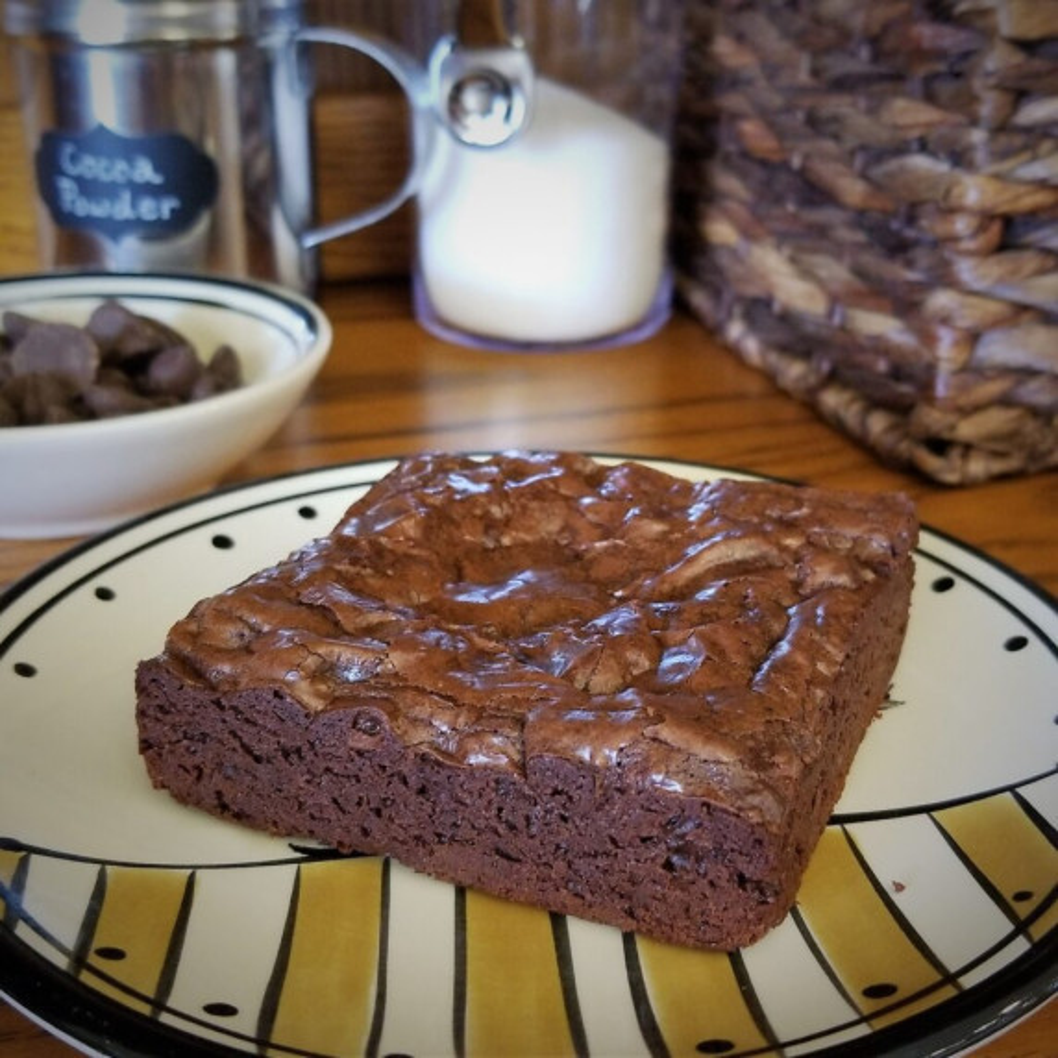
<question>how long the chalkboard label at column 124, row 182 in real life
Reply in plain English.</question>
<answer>The span of the chalkboard label at column 124, row 182 along its longest direction is 5.0 cm.</answer>
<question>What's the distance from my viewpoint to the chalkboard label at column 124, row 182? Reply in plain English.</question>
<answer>The chalkboard label at column 124, row 182 has a depth from the camera of 57.5 cm.</answer>
